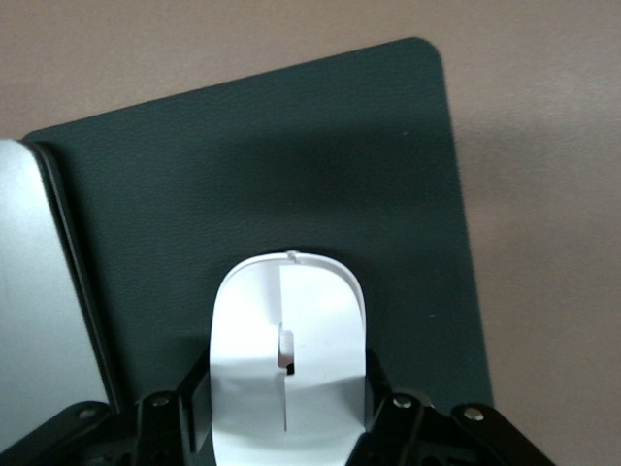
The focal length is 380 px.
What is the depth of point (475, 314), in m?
0.16
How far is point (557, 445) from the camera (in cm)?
17.0
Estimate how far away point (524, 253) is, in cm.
15.4
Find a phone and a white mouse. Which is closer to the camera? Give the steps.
Phone: pixel (54, 354), depth ≈ 14.8 cm
White mouse: pixel (289, 325), depth ≈ 12.6 cm
Comparison: 12.6 < 14.8
Closer to the camera: white mouse
